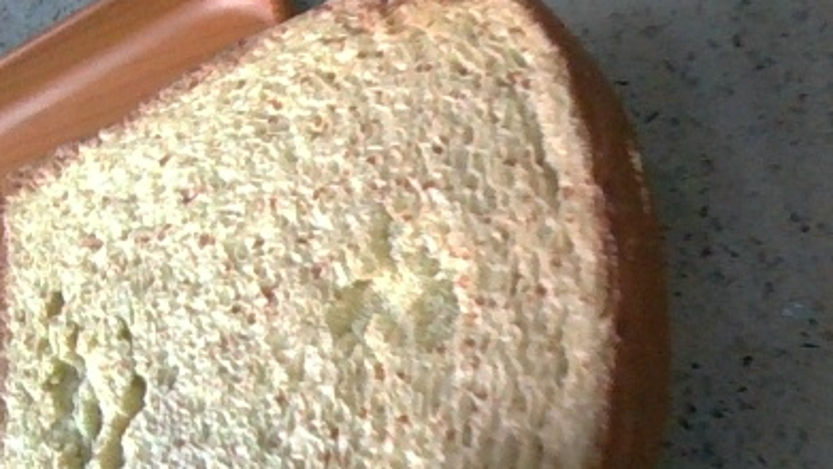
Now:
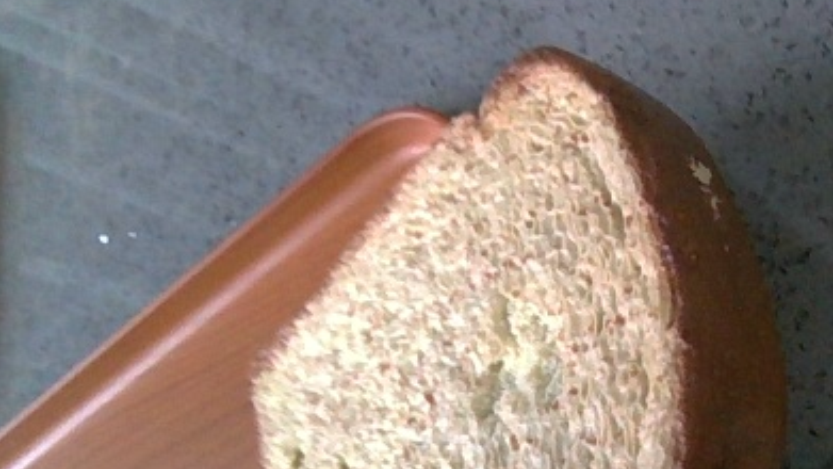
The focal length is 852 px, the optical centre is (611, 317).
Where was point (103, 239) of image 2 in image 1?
out of view
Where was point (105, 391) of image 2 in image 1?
out of view
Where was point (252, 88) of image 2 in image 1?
out of view
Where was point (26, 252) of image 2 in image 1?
out of view
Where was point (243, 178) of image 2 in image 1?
out of view
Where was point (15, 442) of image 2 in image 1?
out of view
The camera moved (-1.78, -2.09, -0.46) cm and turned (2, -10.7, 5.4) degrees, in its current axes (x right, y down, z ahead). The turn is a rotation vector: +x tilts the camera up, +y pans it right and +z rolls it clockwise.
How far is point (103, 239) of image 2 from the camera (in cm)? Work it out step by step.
Match in image 1: out of view, so can't triangulate
Depth by eye ≈ 32.0 cm
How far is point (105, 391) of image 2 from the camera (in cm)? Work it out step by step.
Match in image 1: out of view, so can't triangulate
Depth by eye ≈ 28.1 cm
